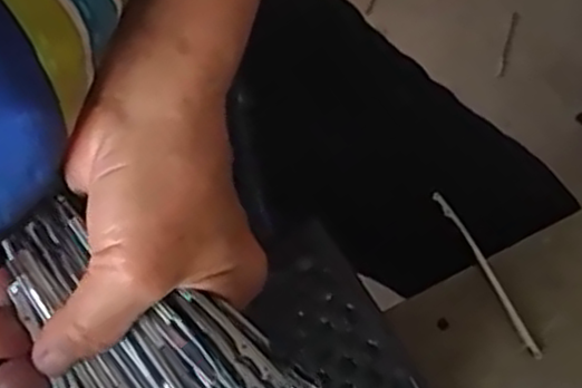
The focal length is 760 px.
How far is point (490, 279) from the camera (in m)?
0.421
